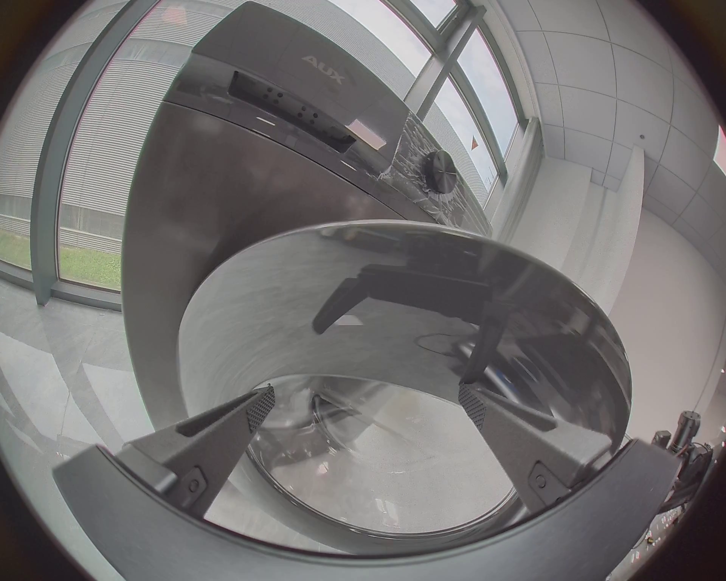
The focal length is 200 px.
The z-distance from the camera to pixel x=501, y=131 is 1382 mm.
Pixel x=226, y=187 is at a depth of 128 mm.
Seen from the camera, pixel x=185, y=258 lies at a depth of 135 mm.
